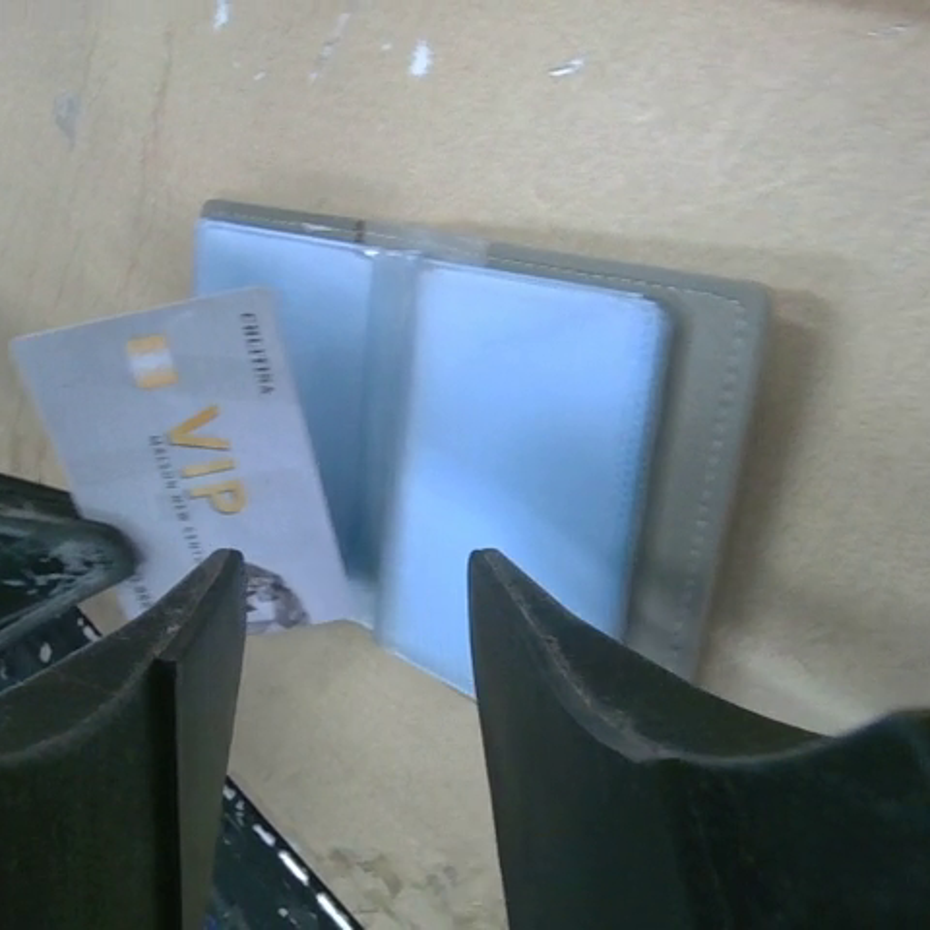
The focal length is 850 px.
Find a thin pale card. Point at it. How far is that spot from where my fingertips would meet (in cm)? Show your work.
Where the fingertips would meet: at (355, 565), depth ≈ 15.0 cm
Thin pale card: at (163, 392), depth ≈ 17.6 cm
Ahead = object depth - fingertip depth = 17.6 - 15.0 = 2.6 cm
Right of the fingertips ≈ -4.0 cm
Down from the fingertips ≈ -3.3 cm
Total distance = √(ahead² + right² + down²) = √(2.6² + (-4.0)² + (-3.3)²) = 5.8 cm
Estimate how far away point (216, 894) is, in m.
0.303
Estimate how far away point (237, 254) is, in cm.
21.5
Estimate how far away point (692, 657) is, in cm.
15.8
